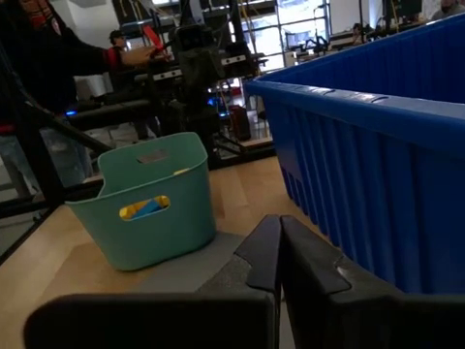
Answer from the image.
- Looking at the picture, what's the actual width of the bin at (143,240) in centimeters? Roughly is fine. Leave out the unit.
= 16
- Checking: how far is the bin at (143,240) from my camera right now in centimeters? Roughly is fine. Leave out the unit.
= 40
